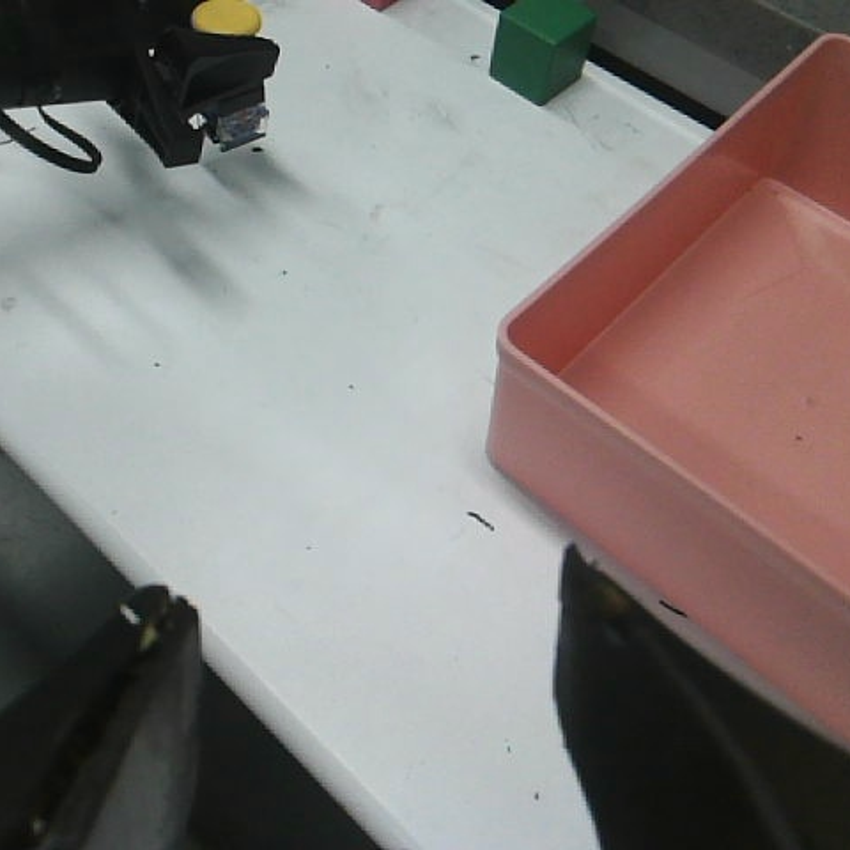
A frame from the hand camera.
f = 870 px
[request] Distance between end-effector fingertips and the pink bin at (712, 385)?
(1) 16.3 inches
(2) 3.3 inches
(3) 5.6 inches
(4) 9.5 inches
[reply] 1
